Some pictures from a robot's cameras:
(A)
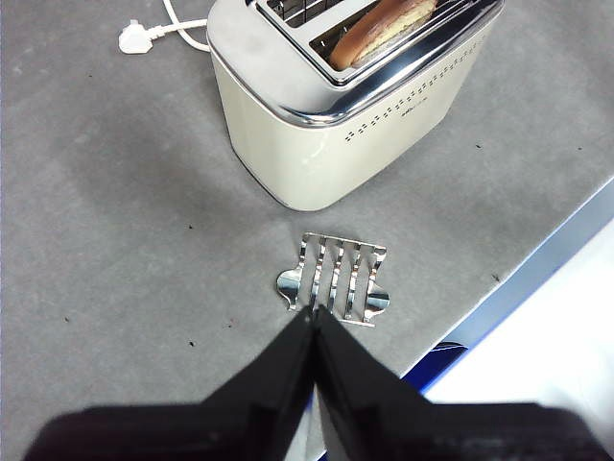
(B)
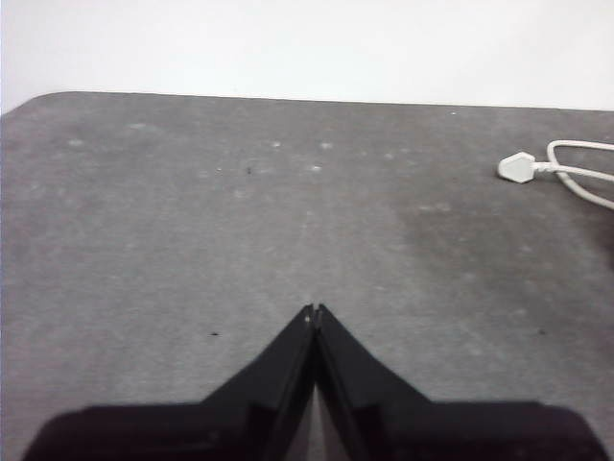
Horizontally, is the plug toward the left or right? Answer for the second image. right
